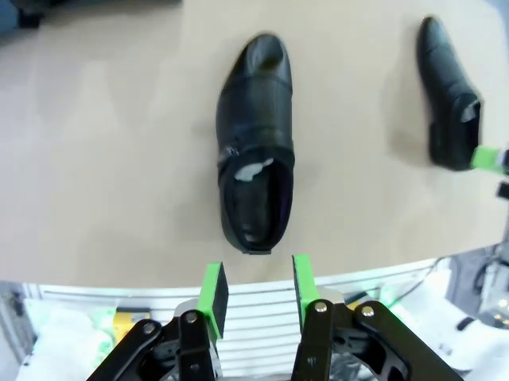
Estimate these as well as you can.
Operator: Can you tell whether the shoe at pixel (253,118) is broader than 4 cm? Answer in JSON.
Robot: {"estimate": true}
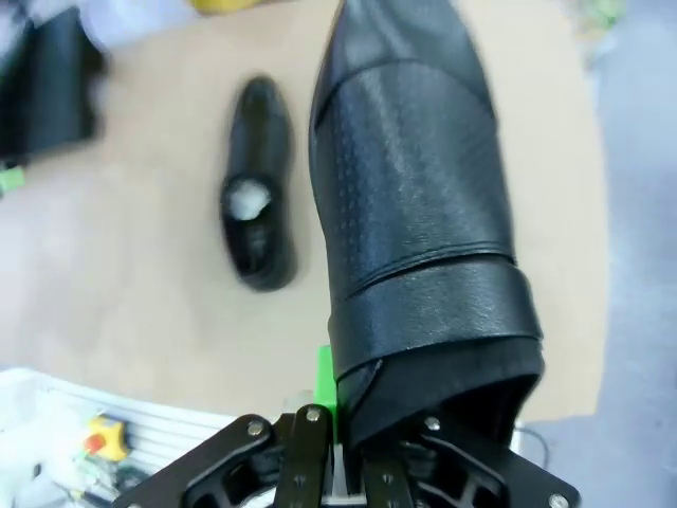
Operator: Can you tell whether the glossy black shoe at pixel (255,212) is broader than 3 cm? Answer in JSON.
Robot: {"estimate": true}
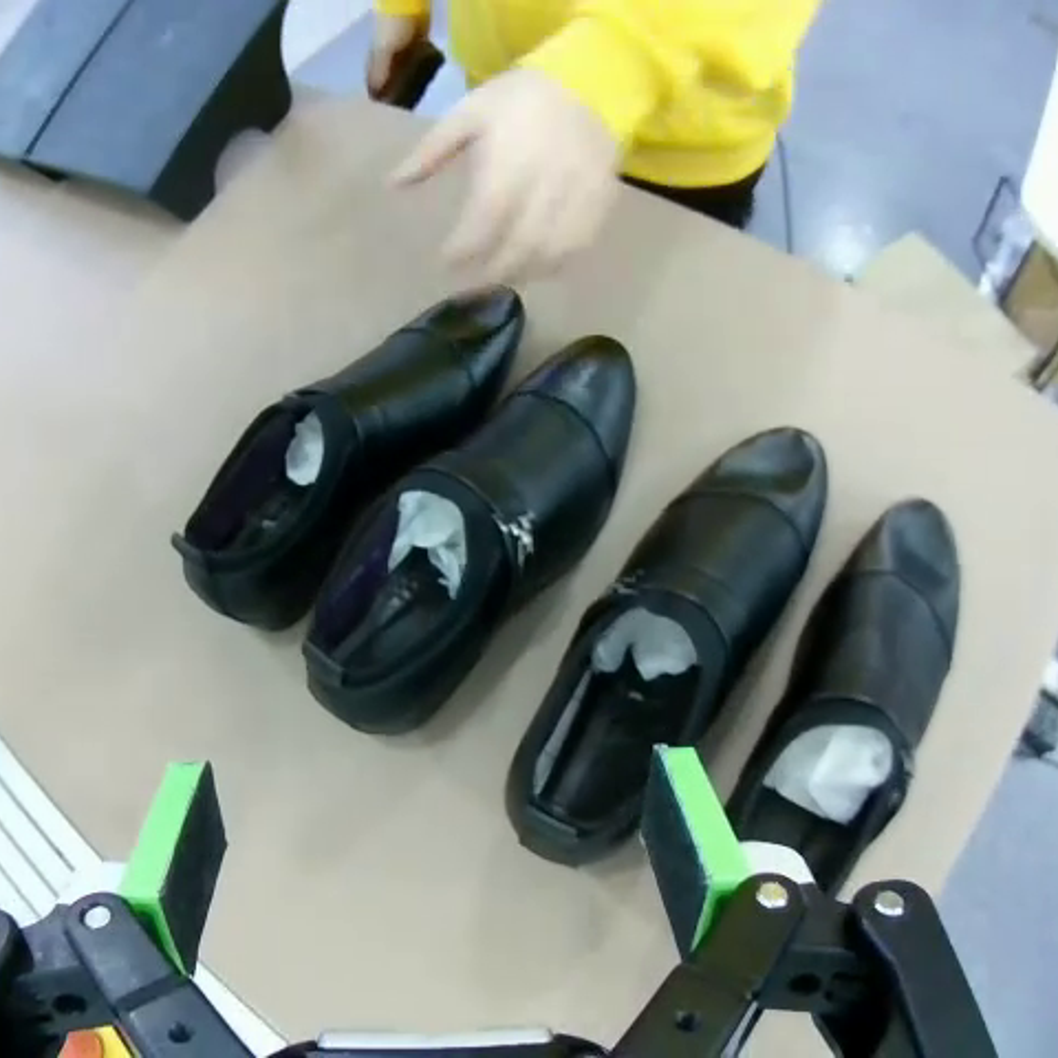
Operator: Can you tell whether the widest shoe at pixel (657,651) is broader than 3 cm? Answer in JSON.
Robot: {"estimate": true}
